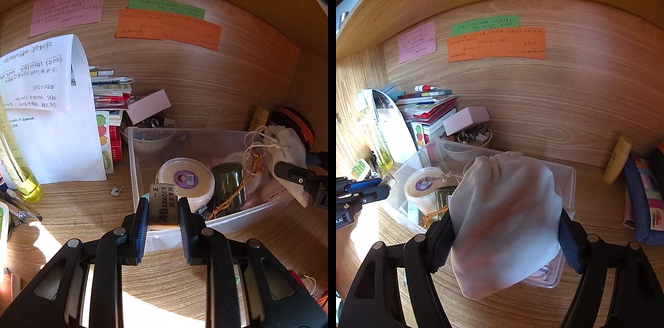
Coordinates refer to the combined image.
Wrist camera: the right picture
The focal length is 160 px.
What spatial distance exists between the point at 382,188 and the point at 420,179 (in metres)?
0.07

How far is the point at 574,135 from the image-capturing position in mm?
293

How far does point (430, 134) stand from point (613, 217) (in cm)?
38.5

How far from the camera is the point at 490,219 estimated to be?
3.44 inches

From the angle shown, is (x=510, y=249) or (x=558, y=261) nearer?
(x=510, y=249)

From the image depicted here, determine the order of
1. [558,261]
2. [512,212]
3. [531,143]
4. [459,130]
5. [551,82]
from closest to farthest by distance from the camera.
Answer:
[512,212] < [558,261] < [551,82] < [459,130] < [531,143]

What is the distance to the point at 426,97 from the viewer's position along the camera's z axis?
28.7 centimetres

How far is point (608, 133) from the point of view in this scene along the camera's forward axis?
25.7 cm

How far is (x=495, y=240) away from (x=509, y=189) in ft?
0.11

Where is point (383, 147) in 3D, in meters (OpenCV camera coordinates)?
(-0.300, -0.045, 0.317)

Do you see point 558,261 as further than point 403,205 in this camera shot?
No

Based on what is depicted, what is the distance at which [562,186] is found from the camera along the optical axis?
8.88 inches

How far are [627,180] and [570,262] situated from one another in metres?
0.25

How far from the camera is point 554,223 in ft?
0.30

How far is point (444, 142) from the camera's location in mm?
280

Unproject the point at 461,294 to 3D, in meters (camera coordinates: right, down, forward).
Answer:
(-0.050, 0.165, 0.143)

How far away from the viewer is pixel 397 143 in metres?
0.31
